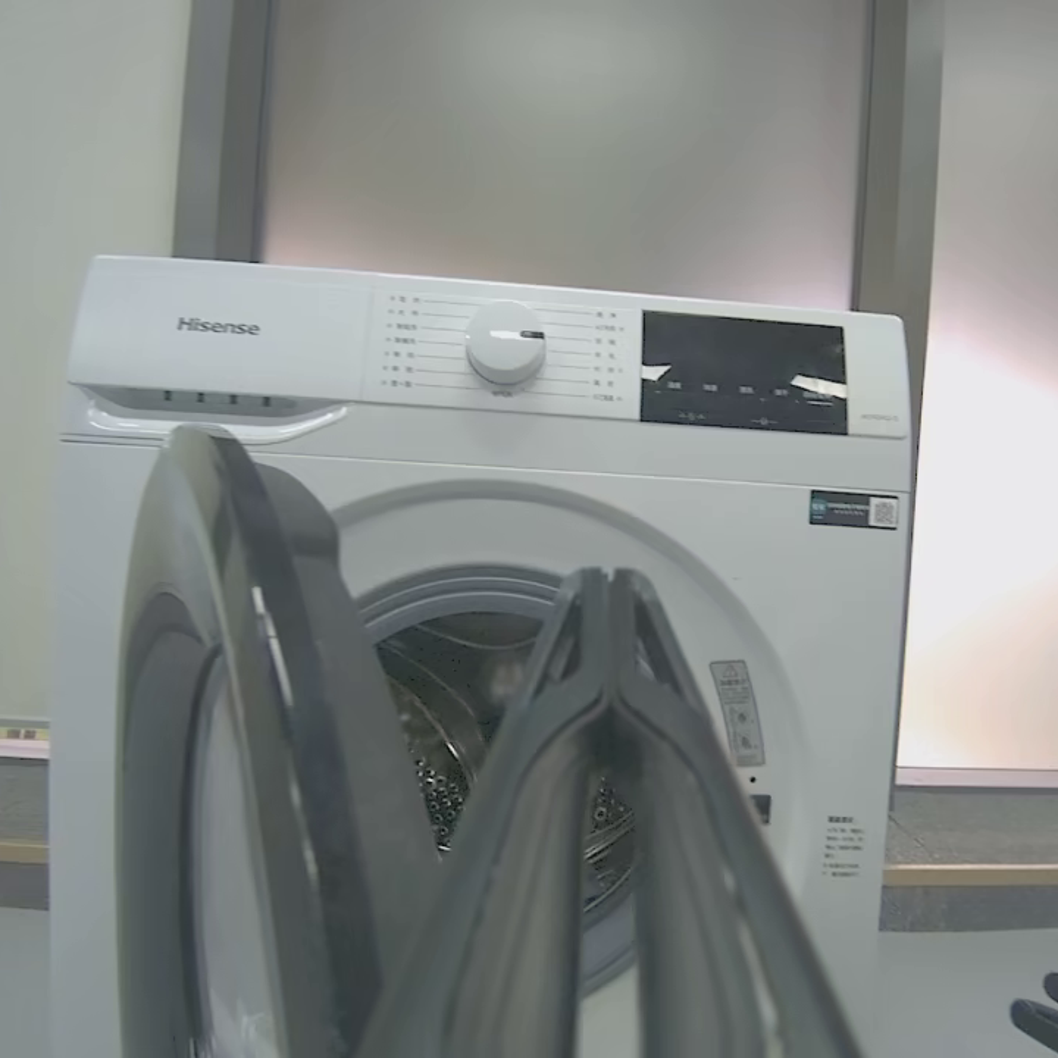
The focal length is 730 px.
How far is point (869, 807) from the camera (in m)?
0.538
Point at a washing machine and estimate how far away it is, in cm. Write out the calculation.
Position in the image: (516, 435)
Edge pixels: (54, 656), (898, 677)
Apparent size = √((898 − 54)² + (677 − 656)²) = 844 px
Actual size ≈ 58.1 cm
Depth = focal length × actual size ÷ apparent size = 730 × 58.1 ÷ 844 = 50.3 cm
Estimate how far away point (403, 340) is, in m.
0.493
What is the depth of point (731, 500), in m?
0.519
